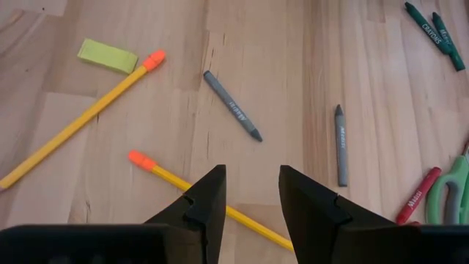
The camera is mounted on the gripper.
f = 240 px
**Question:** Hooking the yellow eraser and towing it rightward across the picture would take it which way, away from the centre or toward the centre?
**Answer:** toward the centre

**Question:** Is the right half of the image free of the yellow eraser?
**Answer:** yes

